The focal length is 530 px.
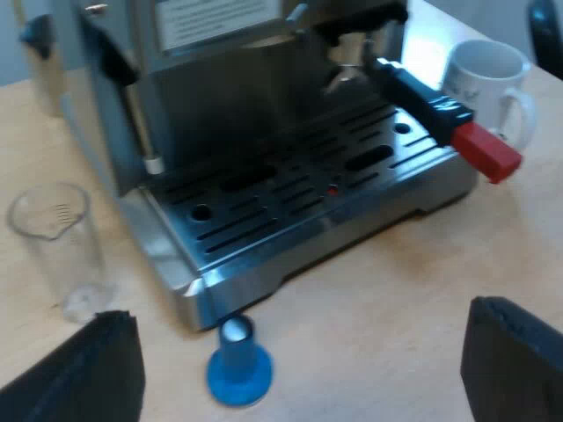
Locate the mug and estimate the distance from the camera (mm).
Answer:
[488,79], 530 mm

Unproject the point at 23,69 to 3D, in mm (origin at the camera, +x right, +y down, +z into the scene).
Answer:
(-456, -267, 923)

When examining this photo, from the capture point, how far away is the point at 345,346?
16.89 inches

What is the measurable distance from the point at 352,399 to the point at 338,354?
0.124 ft

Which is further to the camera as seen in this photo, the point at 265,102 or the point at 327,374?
the point at 265,102

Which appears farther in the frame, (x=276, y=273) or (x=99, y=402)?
(x=276, y=273)

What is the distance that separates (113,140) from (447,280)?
30.9cm

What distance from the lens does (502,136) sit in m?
0.632

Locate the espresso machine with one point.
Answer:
(220, 97)

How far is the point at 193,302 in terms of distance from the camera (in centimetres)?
40.1

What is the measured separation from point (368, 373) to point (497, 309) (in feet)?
1.061

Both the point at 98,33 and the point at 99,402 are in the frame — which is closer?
the point at 99,402

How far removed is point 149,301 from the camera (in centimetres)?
45.2

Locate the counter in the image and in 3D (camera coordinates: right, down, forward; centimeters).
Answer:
[396,290], at (9.4, 5.8, 46.9)

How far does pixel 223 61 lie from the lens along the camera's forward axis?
43.5 centimetres

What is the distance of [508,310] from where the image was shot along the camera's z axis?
106 millimetres

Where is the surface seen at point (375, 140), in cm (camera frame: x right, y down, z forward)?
(8.4, -8.2, 52.0)

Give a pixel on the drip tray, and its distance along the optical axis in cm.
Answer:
(352, 230), 46.6 cm

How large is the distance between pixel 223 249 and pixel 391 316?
0.501ft

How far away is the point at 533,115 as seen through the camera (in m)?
0.528

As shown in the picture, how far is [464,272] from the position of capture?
1.590 ft
